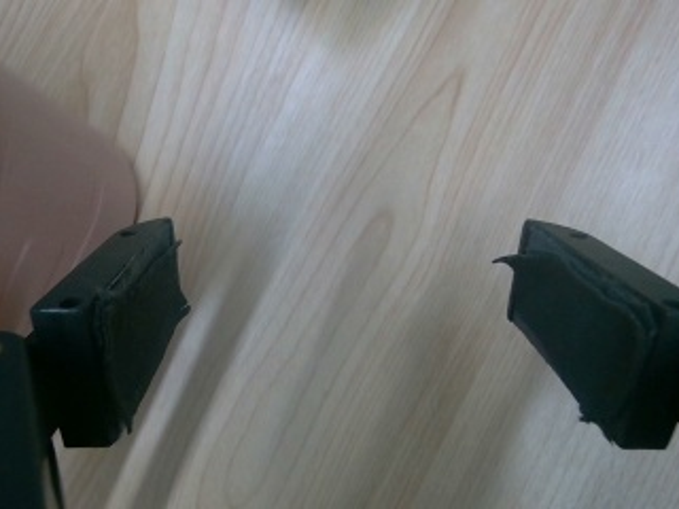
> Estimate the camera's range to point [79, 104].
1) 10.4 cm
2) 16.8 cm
2)
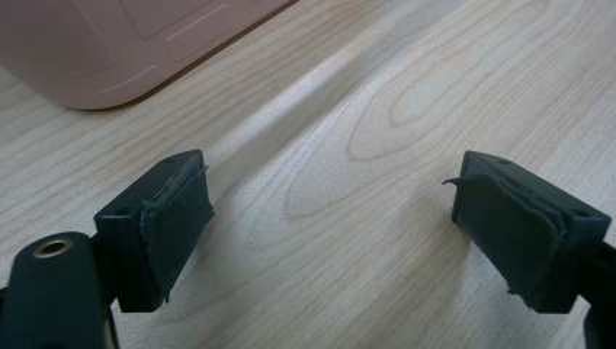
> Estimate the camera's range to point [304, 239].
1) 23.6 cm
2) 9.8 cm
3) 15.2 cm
2)
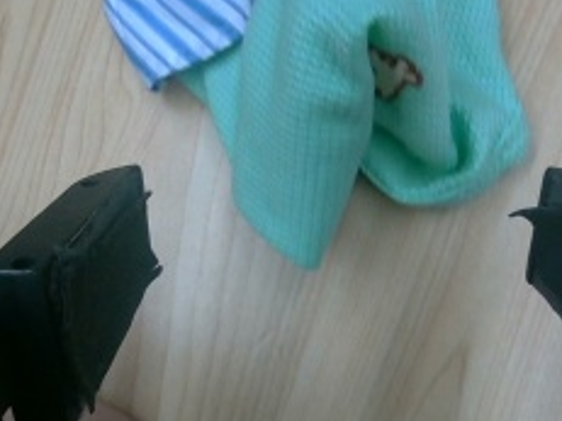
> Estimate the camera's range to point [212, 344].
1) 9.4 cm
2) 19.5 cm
2)
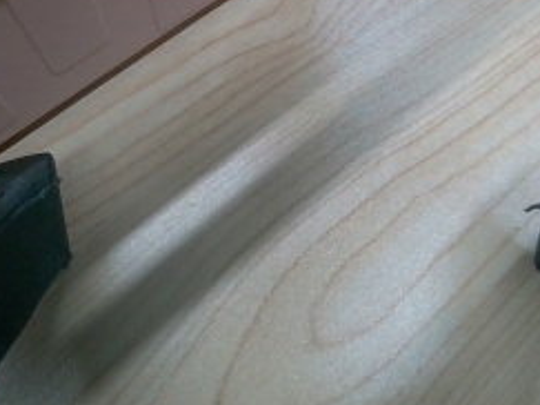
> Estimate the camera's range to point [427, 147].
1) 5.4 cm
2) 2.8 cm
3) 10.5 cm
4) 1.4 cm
3)
